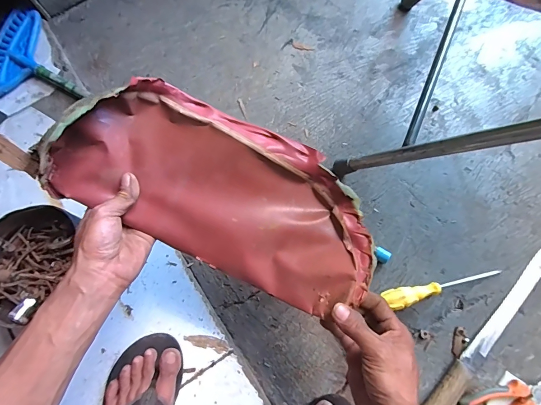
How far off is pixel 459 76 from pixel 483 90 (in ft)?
0.175

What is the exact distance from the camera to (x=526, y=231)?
1.969 ft

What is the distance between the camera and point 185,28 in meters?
0.728

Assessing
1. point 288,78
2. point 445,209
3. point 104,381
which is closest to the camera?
point 104,381

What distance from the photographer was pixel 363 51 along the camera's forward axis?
699mm

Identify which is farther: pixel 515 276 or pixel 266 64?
pixel 266 64

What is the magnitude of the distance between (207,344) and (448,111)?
24.25 inches

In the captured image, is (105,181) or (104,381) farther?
(104,381)

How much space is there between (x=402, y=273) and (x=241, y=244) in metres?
0.322

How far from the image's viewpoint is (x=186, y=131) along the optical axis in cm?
40.9

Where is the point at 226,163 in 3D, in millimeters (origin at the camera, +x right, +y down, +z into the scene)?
(-53, -48, 413)

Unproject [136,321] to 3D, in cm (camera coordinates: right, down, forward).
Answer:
(-22.3, 19.9, 57.1)

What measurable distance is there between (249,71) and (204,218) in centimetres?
39.8

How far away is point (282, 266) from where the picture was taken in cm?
41.7

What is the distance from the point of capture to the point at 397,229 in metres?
0.607

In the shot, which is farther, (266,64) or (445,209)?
(266,64)

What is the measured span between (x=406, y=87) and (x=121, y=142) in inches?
21.52

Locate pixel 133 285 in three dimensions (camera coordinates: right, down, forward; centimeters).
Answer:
(-23.2, 14.1, 58.2)

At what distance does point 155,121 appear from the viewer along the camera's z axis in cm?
40.8

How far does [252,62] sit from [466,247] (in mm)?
534

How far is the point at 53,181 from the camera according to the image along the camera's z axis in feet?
1.267

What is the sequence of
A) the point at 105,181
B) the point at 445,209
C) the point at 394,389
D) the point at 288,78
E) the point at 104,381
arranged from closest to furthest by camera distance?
the point at 394,389, the point at 105,181, the point at 104,381, the point at 445,209, the point at 288,78

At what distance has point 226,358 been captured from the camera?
0.558 meters
